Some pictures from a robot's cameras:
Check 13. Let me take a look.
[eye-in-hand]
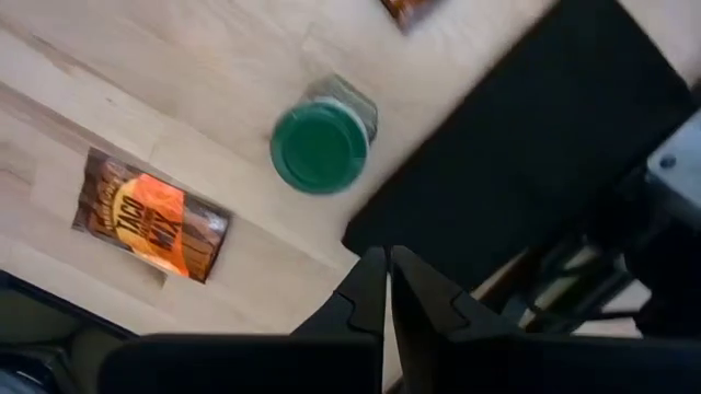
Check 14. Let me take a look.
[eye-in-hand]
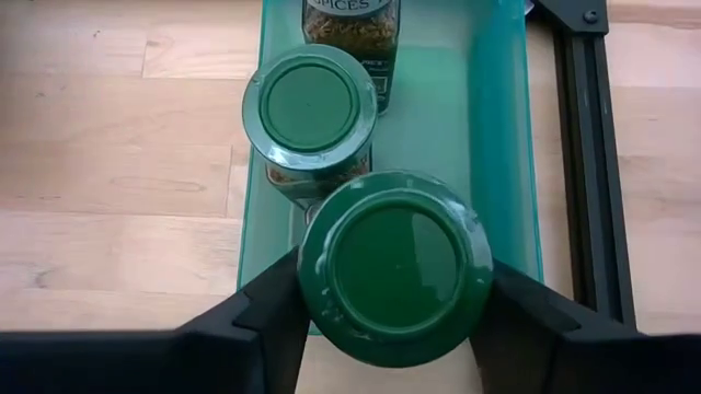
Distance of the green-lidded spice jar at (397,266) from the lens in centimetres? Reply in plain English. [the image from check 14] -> From where the picture was taken, the green-lidded spice jar at (397,266) is about 7.9cm away.
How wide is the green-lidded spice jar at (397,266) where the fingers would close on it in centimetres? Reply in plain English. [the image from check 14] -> The green-lidded spice jar at (397,266) has a width of 4.3cm.
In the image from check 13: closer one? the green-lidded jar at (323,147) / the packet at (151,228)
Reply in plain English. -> Of the green-lidded jar at (323,147) and the packet at (151,228), the lower depth value goes to the green-lidded jar.
